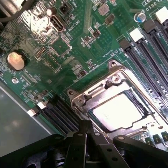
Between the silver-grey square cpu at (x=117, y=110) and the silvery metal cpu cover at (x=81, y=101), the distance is 4.0cm.
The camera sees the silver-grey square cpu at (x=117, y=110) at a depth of 15.1cm.
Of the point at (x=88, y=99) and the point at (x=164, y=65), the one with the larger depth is the point at (x=88, y=99).
